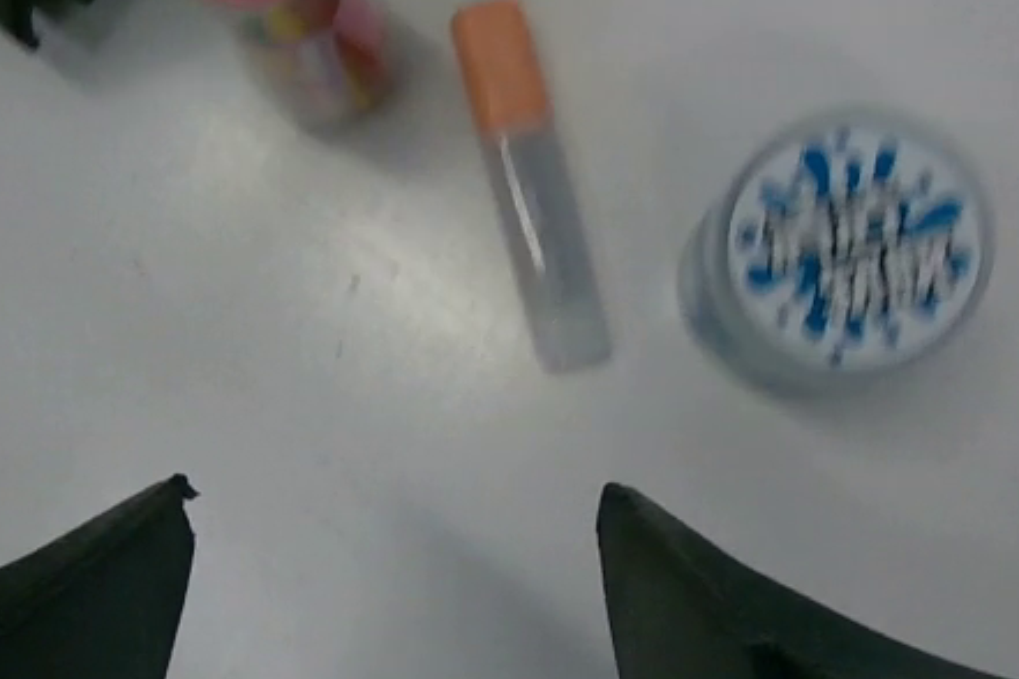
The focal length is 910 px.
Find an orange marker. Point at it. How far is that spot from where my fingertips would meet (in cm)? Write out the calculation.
Where the fingertips would meet: at (391, 505), depth ≈ 14.9 cm
Orange marker: at (495, 54), depth ≈ 27.9 cm
Forward = object depth − fingertip depth = 27.9 − 14.9 = 13.0 cm
Right of the fingertips ≈ 2.7 cm
Down from the fingertips ≈ -12.2 cm
Straight-line distance = √(forward² + right² + down²) = √(13.0² + 2.7² + (-12.2)²) = 18.0 cm
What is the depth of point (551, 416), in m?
0.291
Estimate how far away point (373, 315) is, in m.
0.300
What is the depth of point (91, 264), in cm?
31.5
